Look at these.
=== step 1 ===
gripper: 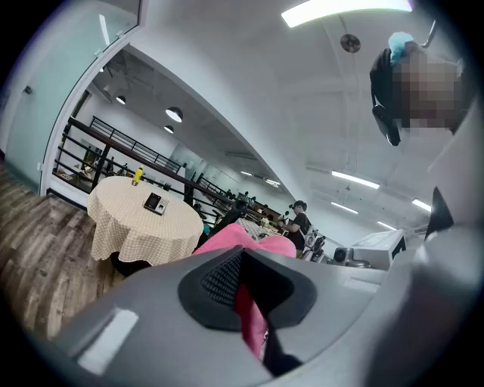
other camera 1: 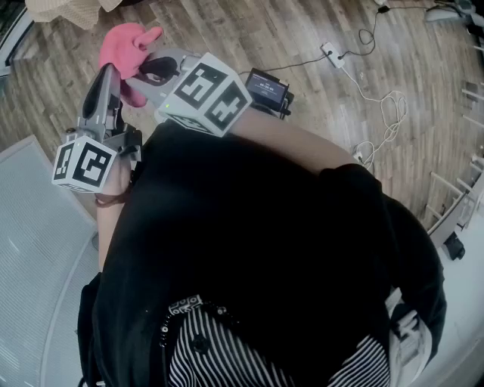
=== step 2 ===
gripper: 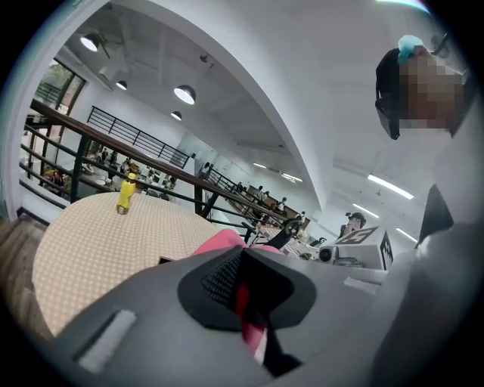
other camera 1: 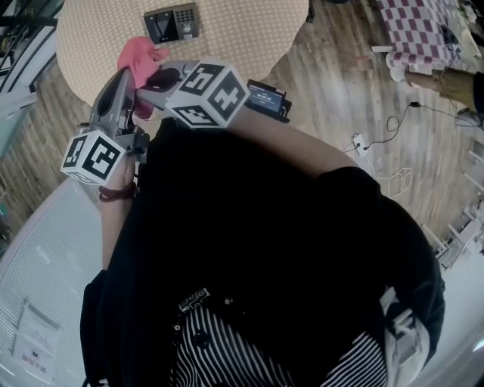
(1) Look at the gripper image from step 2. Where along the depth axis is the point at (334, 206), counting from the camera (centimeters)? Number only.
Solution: 555.8
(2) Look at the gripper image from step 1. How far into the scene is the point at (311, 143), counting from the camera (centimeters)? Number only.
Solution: 349.8
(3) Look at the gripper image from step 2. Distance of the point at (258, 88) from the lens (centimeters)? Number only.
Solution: 109.6
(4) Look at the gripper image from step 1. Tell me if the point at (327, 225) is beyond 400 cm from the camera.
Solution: yes
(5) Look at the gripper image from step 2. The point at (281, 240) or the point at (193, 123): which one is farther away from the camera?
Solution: point at (193, 123)
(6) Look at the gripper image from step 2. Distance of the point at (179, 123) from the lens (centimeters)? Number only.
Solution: 538.6
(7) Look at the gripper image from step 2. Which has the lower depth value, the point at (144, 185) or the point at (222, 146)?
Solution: point at (144, 185)
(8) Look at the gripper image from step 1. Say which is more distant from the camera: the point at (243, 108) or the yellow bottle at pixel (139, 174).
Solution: point at (243, 108)
